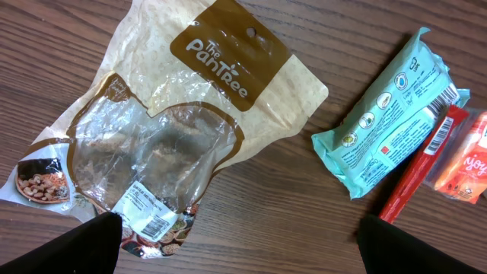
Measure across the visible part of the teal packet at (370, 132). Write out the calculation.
True size ≈ 12.2 cm
Edges: (330, 170), (444, 65)
Size in pixels = √((444 - 330)² + (170 - 65)²) = 155 px
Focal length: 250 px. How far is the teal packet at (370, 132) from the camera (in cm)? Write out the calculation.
Depth = focal length · true size / size in pixels = 250 · 12.2 / 155 = 19.7 cm
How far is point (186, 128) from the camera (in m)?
0.190
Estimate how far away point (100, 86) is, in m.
0.183
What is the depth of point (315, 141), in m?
0.199
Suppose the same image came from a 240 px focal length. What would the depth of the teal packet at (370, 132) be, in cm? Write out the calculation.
Depth = focal length · true size / size in pixels = 240 · 12.2 / 155 = 18.9 cm
